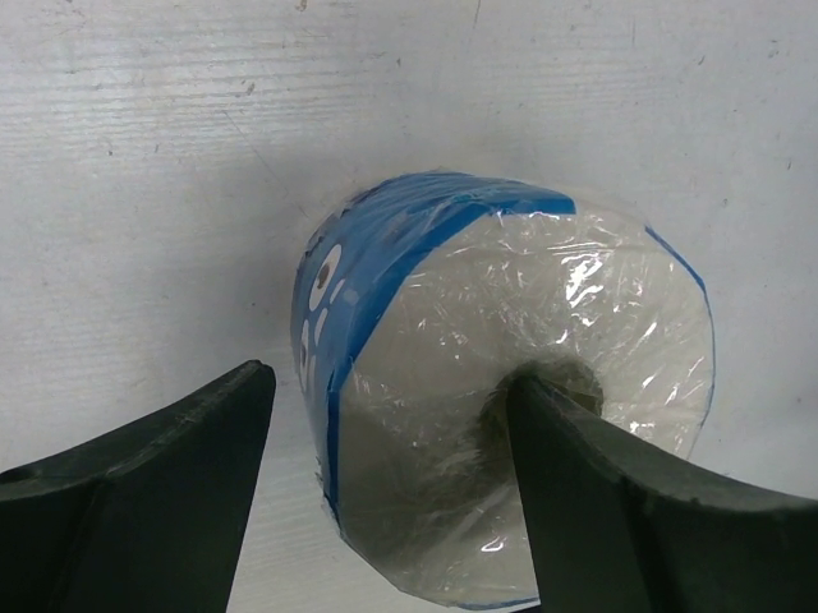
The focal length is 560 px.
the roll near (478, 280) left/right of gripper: Right
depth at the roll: 11.6 centimeters
